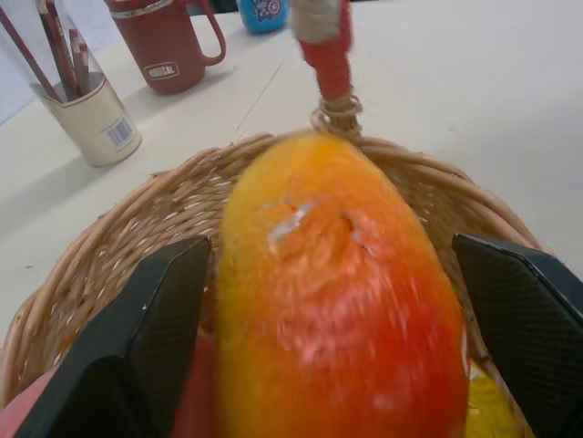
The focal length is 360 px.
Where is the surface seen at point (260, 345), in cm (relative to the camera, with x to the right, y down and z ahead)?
(-0.6, 2.5, 7.0)

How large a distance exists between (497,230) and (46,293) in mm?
175

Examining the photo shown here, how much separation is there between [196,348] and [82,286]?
95mm

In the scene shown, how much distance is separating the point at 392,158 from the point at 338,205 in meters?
0.09

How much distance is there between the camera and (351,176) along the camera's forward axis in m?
0.10

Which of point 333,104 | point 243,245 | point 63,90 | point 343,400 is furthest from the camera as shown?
point 63,90

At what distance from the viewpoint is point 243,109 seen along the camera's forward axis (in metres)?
0.42

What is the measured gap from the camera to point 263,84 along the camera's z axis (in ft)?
1.48

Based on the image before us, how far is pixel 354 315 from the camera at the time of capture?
0.07m

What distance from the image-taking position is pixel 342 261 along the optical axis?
0.07 m

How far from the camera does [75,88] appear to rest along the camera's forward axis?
33.1cm

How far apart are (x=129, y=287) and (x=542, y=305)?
0.08 m

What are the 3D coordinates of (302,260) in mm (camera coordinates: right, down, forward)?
(2, 8, 75)

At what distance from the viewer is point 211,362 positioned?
82mm

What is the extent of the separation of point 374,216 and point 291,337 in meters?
0.03

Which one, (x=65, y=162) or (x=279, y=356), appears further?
(x=65, y=162)

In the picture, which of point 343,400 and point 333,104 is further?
point 333,104

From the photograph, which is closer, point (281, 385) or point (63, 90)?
point (281, 385)

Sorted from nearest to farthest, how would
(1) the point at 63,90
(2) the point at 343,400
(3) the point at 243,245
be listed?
(2) the point at 343,400, (3) the point at 243,245, (1) the point at 63,90

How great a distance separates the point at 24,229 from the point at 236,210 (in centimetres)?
34.3

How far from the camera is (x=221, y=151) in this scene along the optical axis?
0.18 m

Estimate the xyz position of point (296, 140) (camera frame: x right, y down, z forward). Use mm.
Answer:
(2, -26, 118)

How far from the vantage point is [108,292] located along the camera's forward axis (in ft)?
0.53
